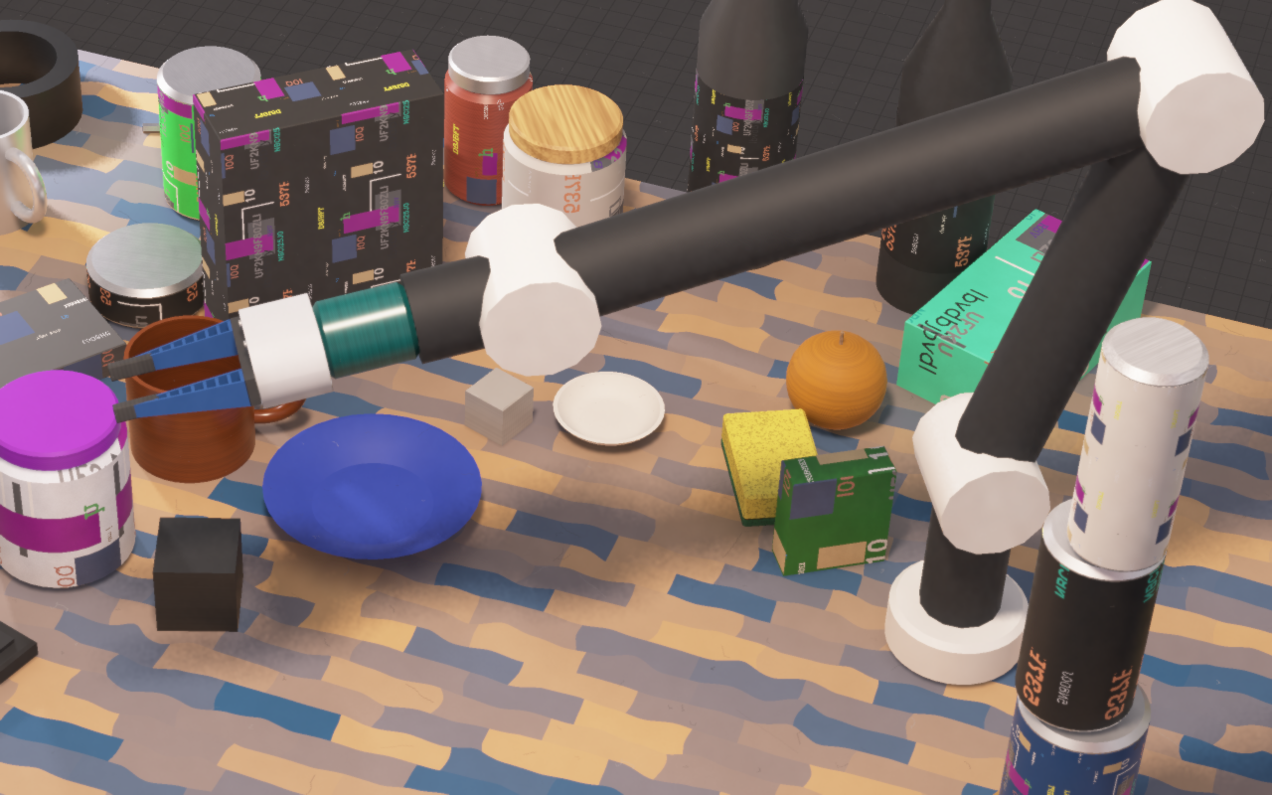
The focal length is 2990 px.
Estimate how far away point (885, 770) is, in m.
1.81
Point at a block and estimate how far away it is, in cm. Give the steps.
Position in the image: (198, 574)
Edge pixels: (197, 630), (199, 518)
Span in the image = √((199 - 197)² + (630 - 518)²) = 112 px
Physical span ≈ 7.0 cm
Distance = focal length · physical span / span in the image = 2990 · 7.0 / 112 = 186.9 cm
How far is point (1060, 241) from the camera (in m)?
1.70
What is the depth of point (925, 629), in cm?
185.3
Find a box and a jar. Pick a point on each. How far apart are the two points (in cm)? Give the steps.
Box: at (833, 510), depth ≈ 190.7 cm
Jar: at (63, 480), depth ≈ 183.0 cm
Offset in the image plane ≈ 47.6 cm
Depth offset = 190.7 - 183.0 = 7.7 cm
Distance = √(offset in the image plane² + depth offset²) = √(47.6² + 7.7²) = 48.2 cm
